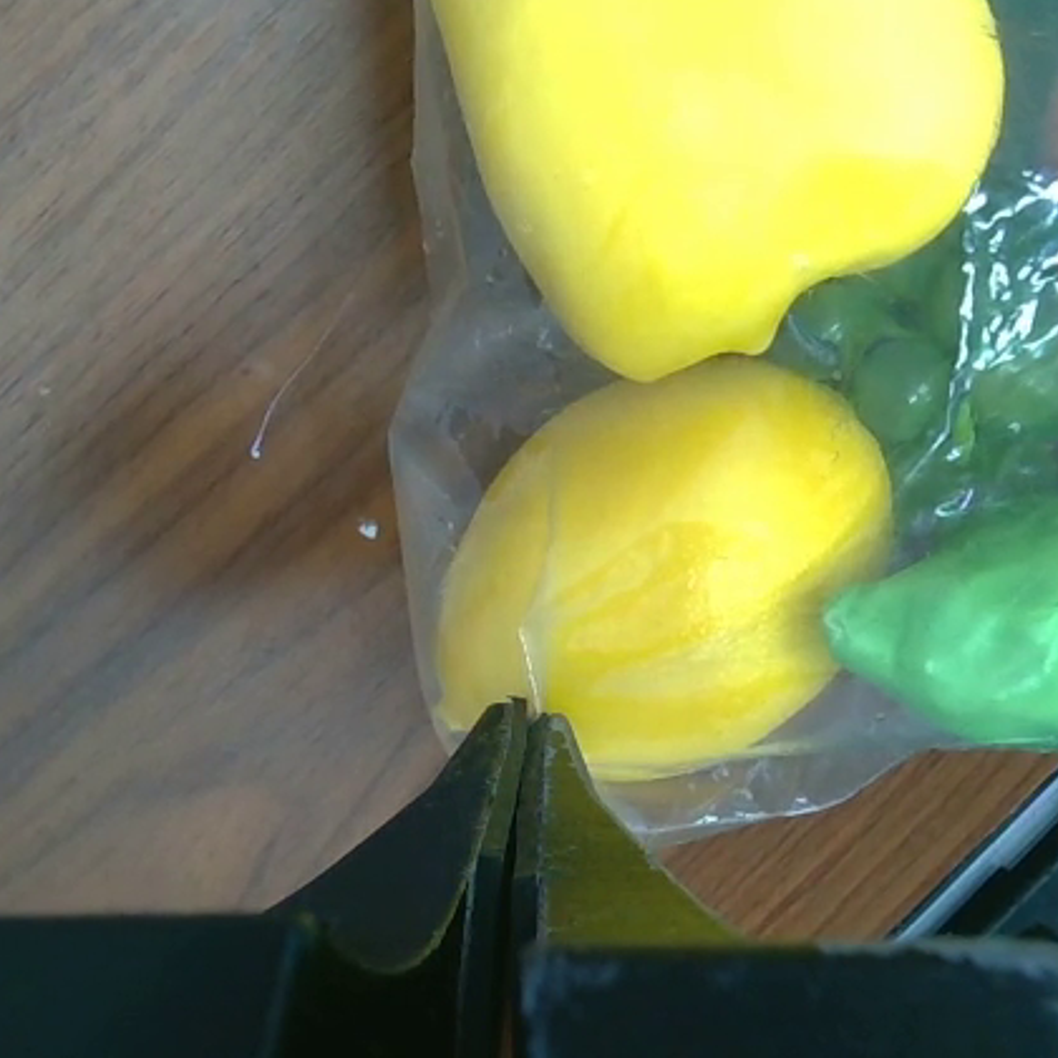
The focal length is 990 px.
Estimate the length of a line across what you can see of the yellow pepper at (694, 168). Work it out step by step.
True span ~ 7.1 cm
Edges: (482, 168), (981, 168)
Span in the image = 981 - 482 = 499 px
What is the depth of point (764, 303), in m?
0.141
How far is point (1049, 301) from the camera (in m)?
0.164
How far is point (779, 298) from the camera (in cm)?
14.1
